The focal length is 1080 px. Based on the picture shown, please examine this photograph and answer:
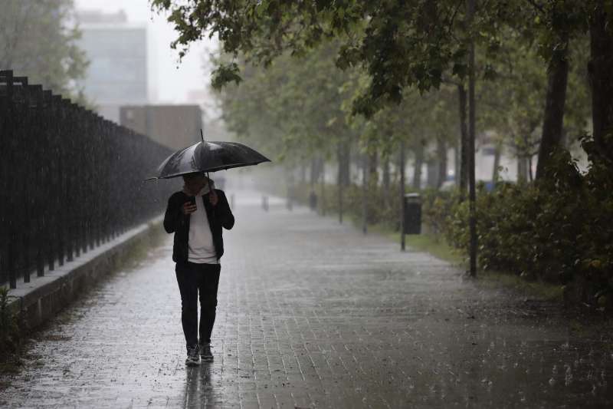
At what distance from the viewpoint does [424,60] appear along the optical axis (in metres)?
12.0

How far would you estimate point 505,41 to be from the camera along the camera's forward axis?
21.0 meters

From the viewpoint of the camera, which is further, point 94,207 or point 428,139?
point 428,139

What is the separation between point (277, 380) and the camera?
789 cm

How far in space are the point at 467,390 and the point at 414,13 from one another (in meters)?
6.82

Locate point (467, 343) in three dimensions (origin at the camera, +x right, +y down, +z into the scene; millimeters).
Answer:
(1440, 1244, 9656)

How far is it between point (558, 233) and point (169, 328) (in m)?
4.47

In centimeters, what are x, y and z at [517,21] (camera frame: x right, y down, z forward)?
(298, -258, 1521)

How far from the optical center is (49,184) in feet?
40.6

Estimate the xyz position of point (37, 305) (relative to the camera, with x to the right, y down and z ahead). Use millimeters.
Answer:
(-2646, 996, 10602)

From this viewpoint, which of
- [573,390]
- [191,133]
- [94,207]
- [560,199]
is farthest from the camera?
[191,133]

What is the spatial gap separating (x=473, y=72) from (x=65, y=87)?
4063 centimetres

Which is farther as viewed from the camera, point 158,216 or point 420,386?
point 158,216

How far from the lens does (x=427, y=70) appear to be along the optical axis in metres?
11.9

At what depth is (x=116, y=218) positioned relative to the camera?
64.2ft

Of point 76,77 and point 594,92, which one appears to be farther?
point 76,77

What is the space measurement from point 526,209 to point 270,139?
4243 centimetres

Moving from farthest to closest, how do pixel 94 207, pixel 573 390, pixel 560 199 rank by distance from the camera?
pixel 94 207 > pixel 560 199 > pixel 573 390

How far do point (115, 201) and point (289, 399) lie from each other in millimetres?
12721

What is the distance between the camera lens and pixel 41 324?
1077 cm

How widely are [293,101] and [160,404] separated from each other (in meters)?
30.4

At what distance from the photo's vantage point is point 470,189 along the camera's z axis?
54.2 ft

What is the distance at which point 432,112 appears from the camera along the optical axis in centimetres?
2847
